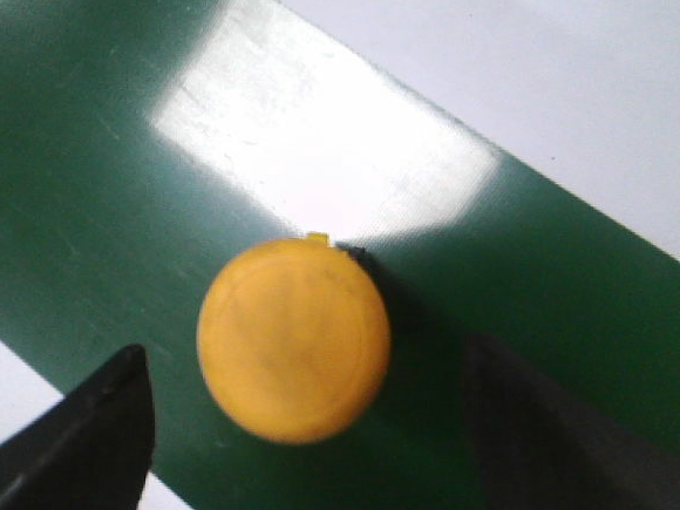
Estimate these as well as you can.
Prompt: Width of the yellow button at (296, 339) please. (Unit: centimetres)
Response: Roughly 4.0 cm

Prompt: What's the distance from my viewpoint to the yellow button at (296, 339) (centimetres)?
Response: Roughly 11.7 cm

